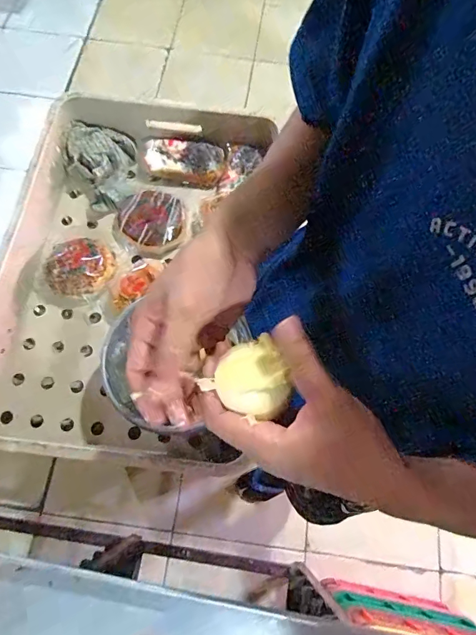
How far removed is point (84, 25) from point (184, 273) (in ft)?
7.410

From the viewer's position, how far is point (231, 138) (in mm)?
749

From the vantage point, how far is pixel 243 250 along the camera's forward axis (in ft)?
0.982

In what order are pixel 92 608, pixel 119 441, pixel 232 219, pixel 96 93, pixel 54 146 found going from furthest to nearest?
pixel 96 93 > pixel 54 146 > pixel 119 441 > pixel 92 608 > pixel 232 219

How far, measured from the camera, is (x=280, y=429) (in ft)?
0.823

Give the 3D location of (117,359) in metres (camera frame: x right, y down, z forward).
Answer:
(-0.174, 0.060, 0.577)

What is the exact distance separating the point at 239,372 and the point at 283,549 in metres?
1.141

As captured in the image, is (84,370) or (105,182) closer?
(84,370)

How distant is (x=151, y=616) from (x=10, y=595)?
4.93 inches

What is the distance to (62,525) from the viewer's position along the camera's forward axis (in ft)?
3.848

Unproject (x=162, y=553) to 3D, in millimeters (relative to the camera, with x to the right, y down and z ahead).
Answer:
(-212, 663, 1128)

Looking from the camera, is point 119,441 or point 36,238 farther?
point 36,238

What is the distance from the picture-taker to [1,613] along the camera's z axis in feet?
1.146

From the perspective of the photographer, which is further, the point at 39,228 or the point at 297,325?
the point at 39,228

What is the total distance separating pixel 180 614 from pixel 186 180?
0.645m

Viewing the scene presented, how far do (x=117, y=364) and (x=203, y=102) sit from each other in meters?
1.877

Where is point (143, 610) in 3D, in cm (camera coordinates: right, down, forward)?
(-8.4, 25.9, 35.4)

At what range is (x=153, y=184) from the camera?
73.7cm

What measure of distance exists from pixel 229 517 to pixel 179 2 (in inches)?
89.24

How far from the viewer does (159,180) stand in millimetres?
739

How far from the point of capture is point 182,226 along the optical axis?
70.8 cm

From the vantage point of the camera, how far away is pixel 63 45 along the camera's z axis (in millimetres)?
1915

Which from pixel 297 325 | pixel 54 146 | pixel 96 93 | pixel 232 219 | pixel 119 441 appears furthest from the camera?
pixel 96 93
